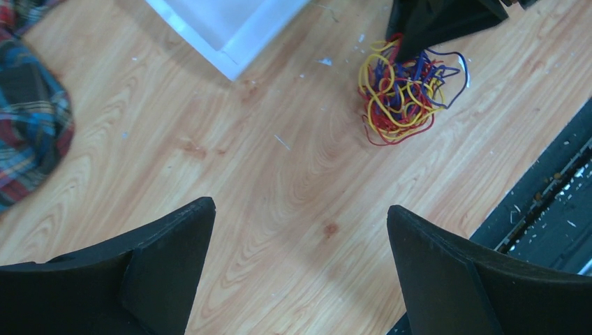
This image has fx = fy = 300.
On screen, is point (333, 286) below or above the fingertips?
below
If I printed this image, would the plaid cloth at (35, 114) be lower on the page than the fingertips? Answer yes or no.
no
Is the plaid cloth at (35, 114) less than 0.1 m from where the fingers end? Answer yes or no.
no
